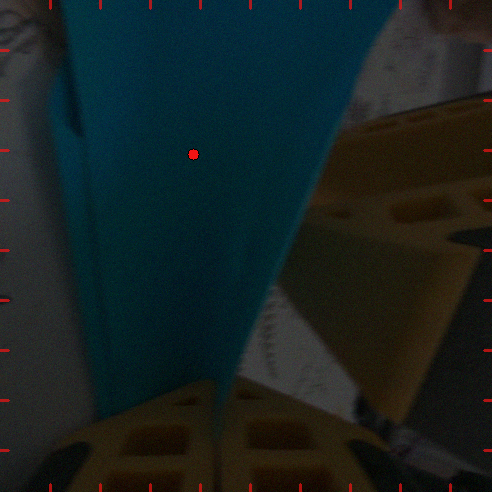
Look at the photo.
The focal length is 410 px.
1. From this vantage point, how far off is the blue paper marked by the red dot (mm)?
67 millimetres
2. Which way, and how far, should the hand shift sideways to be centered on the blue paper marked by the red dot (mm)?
4 millimetres left
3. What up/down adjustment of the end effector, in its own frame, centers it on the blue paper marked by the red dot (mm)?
57 millimetres up
